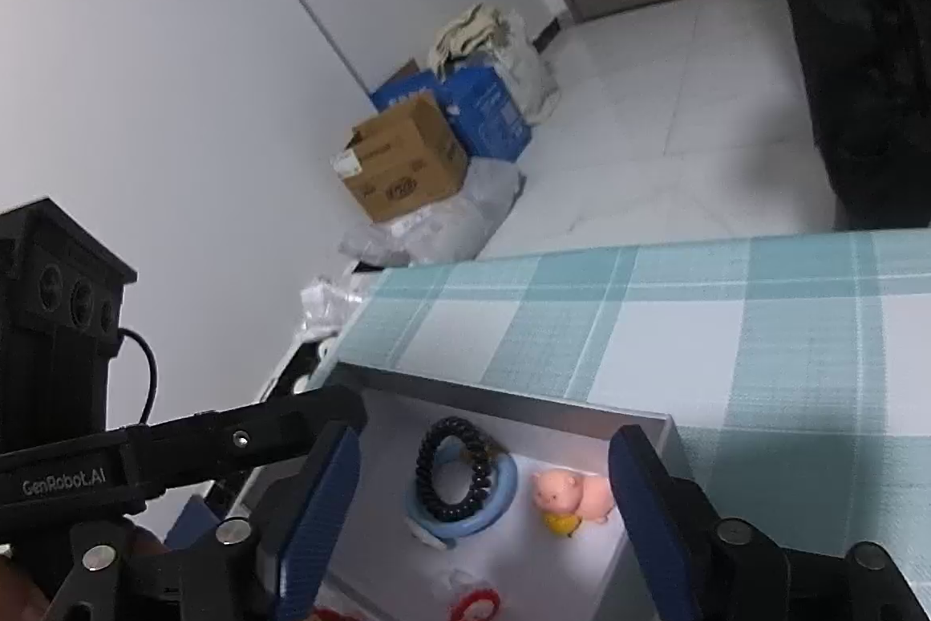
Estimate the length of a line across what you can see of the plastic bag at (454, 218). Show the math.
True span ≈ 43.3 cm
Endpoints: (374, 265), (521, 180)
Span in pixels = √((521 − 374)² + (265 − 180)²) = 170 px
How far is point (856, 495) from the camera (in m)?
0.137
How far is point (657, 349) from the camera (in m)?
0.239
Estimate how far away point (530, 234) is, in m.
1.138
